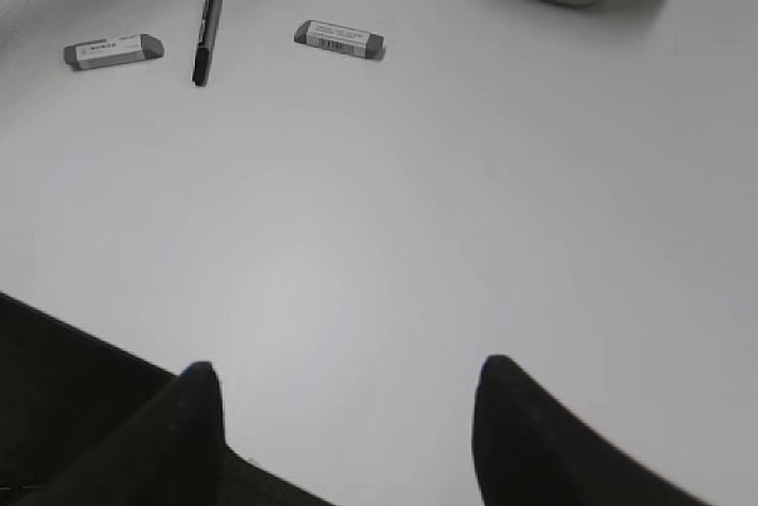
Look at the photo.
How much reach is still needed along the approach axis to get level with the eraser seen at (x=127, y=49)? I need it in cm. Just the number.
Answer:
36.0
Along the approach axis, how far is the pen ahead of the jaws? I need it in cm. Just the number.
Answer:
37.0
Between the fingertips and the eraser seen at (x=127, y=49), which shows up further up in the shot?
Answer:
the eraser seen at (x=127, y=49)
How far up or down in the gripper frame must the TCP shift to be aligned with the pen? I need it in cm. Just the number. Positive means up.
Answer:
4.4
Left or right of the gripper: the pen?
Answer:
left
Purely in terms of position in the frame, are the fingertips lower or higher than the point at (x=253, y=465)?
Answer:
higher
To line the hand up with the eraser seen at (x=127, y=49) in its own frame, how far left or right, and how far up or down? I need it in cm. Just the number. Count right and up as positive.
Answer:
(-14.8, 4.0)
